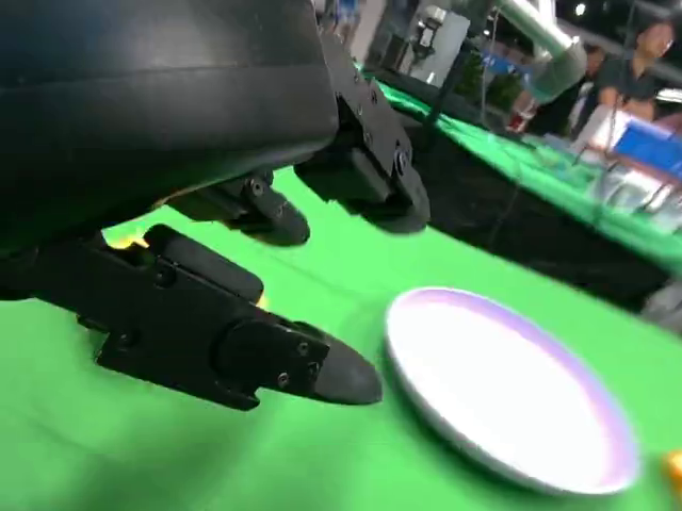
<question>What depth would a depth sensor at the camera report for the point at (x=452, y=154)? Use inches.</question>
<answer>36.4 in</answer>
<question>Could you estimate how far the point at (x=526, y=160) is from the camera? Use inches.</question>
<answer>41.4 in</answer>
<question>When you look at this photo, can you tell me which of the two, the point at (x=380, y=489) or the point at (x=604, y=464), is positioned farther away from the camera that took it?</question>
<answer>the point at (x=604, y=464)</answer>
